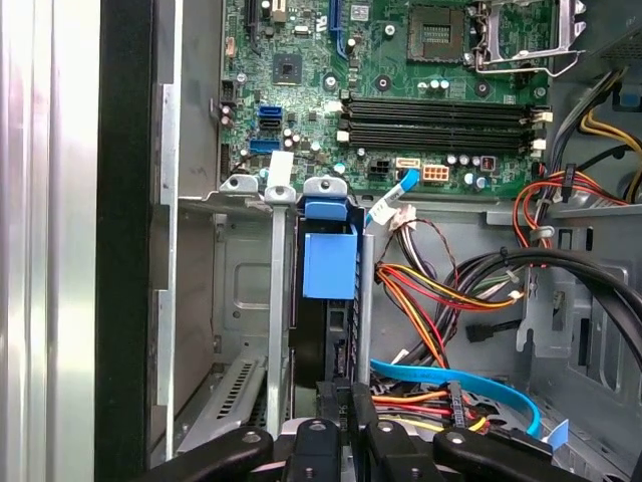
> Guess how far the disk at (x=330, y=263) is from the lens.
0.158 m
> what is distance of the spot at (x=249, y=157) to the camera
0.290 m
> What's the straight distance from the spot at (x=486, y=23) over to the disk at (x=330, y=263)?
0.243 m
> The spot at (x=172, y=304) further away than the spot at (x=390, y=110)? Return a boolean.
False
